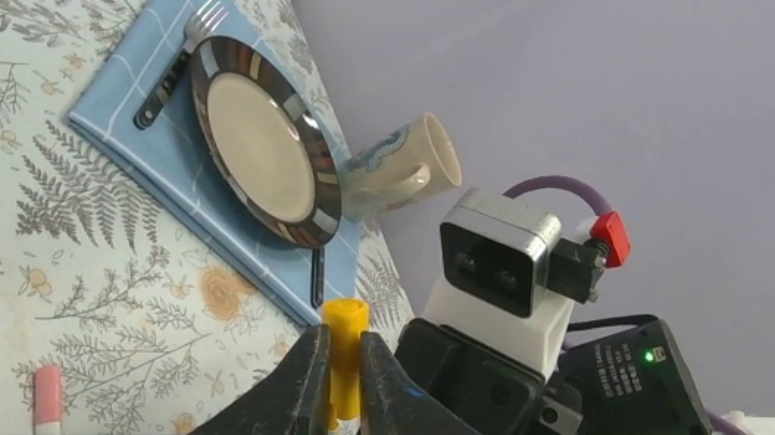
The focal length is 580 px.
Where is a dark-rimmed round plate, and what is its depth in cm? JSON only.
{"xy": [269, 150], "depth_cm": 58.3}
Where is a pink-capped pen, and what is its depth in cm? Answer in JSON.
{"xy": [47, 378], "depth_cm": 30.4}
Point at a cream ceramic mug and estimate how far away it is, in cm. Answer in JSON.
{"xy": [411, 165], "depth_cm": 63.6}
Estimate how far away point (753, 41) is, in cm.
62.9
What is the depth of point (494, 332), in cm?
23.6
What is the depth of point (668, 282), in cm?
69.0
